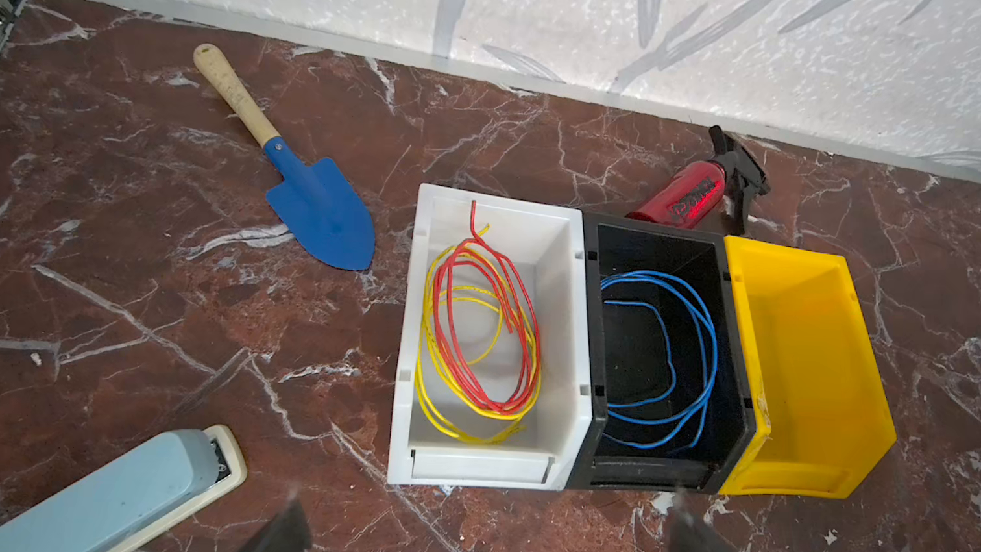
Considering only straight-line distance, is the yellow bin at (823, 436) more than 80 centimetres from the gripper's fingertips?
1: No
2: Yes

1

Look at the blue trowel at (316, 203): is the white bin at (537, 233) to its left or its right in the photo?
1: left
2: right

2

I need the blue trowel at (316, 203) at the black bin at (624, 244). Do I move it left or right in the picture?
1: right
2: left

1

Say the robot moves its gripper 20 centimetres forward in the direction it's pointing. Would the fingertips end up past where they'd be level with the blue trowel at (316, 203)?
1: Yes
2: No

2

